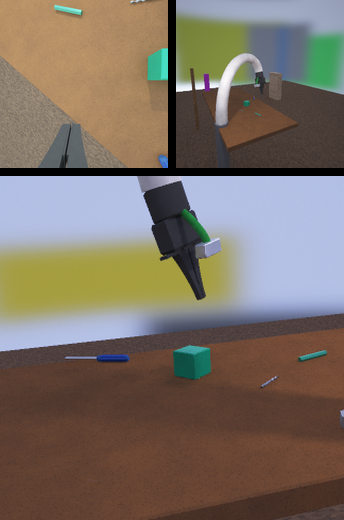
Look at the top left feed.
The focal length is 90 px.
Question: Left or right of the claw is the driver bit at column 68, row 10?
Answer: left

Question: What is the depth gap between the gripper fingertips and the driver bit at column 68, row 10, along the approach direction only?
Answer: 14.3 centimetres

